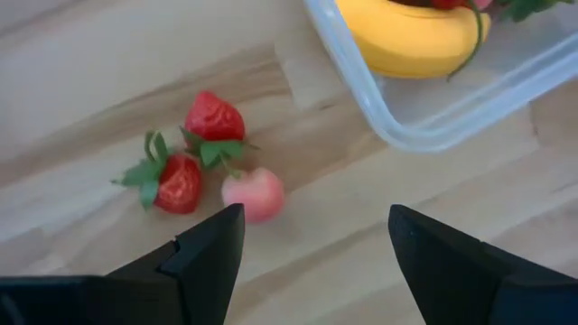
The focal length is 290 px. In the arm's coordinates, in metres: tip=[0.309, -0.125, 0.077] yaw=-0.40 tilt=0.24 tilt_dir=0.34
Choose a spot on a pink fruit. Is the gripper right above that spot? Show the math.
Pink fruit: pixel (254, 193)
Where the gripper would land: (286, 173)
Offset right in the image ≈ -0.021 m
Offset up in the image ≈ -0.004 m
Image right, in the arm's axes = (cos(yaw), sin(yaw)) = (cos(-0.40), sin(-0.40)) = (0.921, -0.389)
Image up, in the arm's axes = (-sin(yaw), cos(yaw)) = (0.389, 0.921)
Move = offset right · image right + offset up · image up = -0.021 · (0.921, -0.389) + (-0.004) · (0.389, 0.921) = (-0.021, 0.004) m
Target = tip + move = (0.309, -0.125) + (-0.021, 0.004) = (0.288, -0.121) m
Distance to move = √((-0.021)² + 0.004²) = 0.021 m
Lined up (within 0.02 m)? 0.021 ≥ 0.02, so no
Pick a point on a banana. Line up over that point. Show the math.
Banana: pixel (411, 37)
Where the gripper would land: (286, 173)
Offset right in the image ≈ 0.065 m
Offset up in the image ≈ 0.078 m
Image right, in the arm's axes = (cos(yaw), sin(yaw)) = (cos(-0.40), sin(-0.40)) = (0.921, -0.389)
Image up, in the arm's axes = (-sin(yaw), cos(yaw)) = (0.389, 0.921)
Move = offset right · image right + offset up · image up = 0.065 · (0.921, -0.389) + 0.078 · (0.389, 0.921) = (0.090, 0.047) m
Target = tip + move = (0.309, -0.125) + (0.090, 0.047) = (0.399, -0.078) m
Distance to move = √(0.090² + 0.047²) = 0.102 m
Already lined up (within 0.02 m)? 0.102 ≥ 0.02, so no
